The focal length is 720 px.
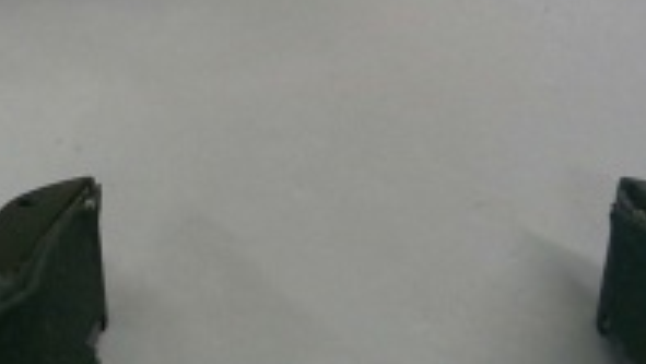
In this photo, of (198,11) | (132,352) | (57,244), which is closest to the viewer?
(57,244)

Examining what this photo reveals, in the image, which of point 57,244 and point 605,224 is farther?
point 605,224

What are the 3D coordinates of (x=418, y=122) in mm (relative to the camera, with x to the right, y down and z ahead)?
(17, -11, 131)

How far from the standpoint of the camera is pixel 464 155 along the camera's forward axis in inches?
5.08

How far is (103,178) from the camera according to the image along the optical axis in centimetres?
12.3

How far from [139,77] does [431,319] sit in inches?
2.70

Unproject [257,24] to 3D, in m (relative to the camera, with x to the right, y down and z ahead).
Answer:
(-0.013, -0.031, 0.139)

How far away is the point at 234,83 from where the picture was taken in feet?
0.434

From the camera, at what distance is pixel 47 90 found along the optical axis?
130 millimetres

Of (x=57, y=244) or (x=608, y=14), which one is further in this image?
(x=608, y=14)

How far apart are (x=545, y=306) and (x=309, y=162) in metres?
0.046

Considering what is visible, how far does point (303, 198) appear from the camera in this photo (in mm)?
122

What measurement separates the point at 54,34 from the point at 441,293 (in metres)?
0.087

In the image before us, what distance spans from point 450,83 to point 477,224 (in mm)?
28

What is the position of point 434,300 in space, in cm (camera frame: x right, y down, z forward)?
(1.8, 1.9, 11.7)

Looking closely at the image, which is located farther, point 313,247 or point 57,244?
point 313,247

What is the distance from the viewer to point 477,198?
0.413ft

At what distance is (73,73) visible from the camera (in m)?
0.132

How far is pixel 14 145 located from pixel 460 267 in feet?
0.263

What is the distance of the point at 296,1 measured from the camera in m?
0.143

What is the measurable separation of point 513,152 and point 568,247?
1.9 cm

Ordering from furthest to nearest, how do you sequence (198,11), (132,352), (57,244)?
(198,11) > (132,352) > (57,244)

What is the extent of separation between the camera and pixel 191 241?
0.385 feet
